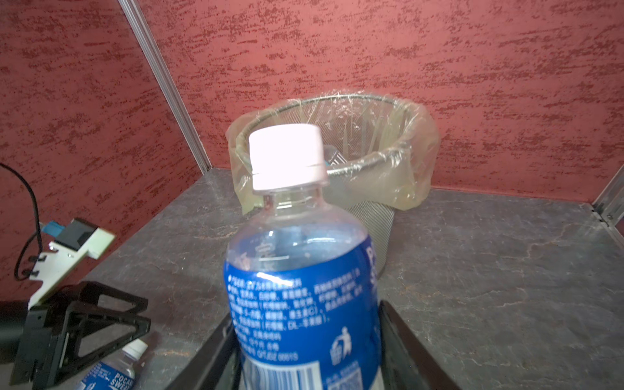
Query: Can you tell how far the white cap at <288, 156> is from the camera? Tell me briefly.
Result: The white cap at <288, 156> sits about 8.0 centimetres away.
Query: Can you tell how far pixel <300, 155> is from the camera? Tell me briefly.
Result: Pixel <300, 155> sits about 8.1 centimetres away.
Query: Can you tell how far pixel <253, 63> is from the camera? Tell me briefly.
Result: Pixel <253, 63> sits about 60.7 centimetres away.
